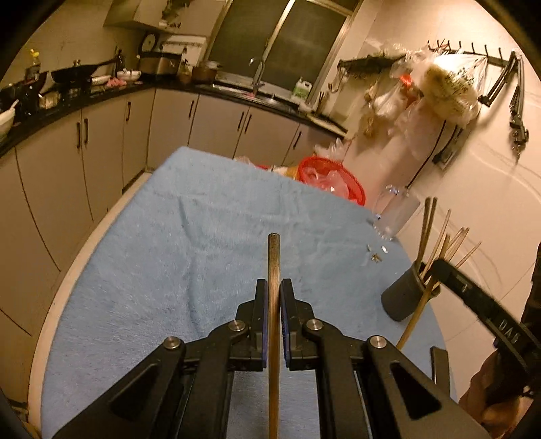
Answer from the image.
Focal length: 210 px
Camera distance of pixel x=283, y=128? 130.2 cm
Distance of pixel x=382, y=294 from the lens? 35.5 cm
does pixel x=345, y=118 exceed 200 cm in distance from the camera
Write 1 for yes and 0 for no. 0
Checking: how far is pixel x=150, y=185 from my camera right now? 33.7 cm
